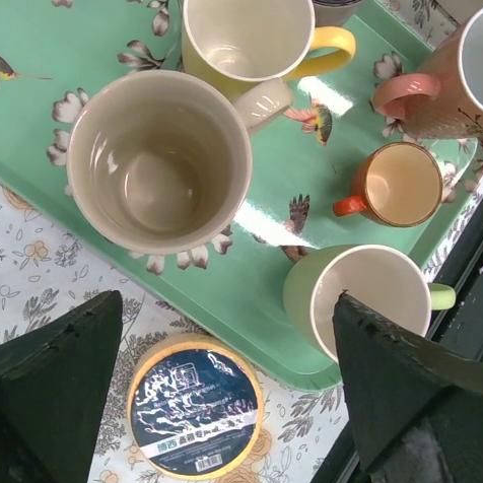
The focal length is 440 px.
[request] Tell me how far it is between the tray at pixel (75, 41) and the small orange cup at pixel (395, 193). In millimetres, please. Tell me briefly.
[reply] I get 279mm.
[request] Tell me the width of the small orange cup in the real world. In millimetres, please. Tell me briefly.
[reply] Maybe 69mm.
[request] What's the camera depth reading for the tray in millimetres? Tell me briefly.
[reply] 346mm.
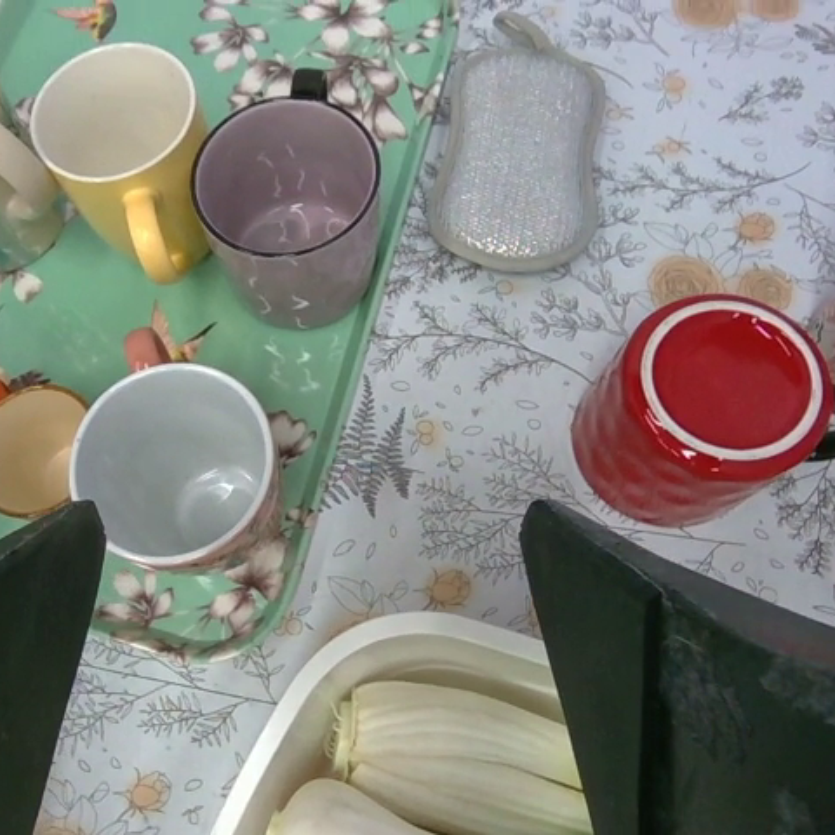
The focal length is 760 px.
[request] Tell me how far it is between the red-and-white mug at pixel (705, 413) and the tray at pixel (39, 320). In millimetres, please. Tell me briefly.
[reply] I get 351mm.
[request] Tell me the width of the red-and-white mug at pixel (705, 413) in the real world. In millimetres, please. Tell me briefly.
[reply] Maybe 112mm.
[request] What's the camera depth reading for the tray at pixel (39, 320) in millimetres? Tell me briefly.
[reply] 439mm.
